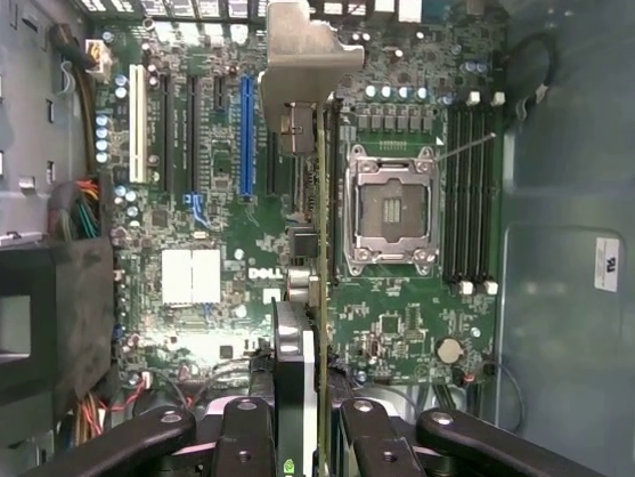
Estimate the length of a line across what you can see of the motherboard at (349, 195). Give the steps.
True size ≈ 30.4 cm
Opposite edges: (113, 195), (498, 195)
Size in the image = 498 - 113 = 385 px
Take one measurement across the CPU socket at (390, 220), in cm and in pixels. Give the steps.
True size ≈ 8.4 cm
Opposite edges: (390, 263), (392, 157)
Size in the image = √((392 - 390)² + (263 - 157)²) = 106 px
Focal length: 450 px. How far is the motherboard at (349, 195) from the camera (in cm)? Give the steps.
Depth = focal length · true size / size in the image = 450 · 30.4 / 385 = 35.5 cm
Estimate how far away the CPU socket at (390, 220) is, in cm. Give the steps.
Depth = focal length · true size / size in the image = 450 · 8.4 / 106 = 35.7 cm
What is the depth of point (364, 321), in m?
0.362
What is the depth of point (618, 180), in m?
0.242
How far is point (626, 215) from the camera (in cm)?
23.8
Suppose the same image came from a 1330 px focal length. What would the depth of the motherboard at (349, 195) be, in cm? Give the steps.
Depth = focal length · true size / size in the image = 1330 · 30.4 / 385 = 105.0 cm
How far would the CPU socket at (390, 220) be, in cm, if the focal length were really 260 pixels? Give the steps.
Depth = focal length · true size / size in the image = 260 · 8.4 / 106 = 20.6 cm
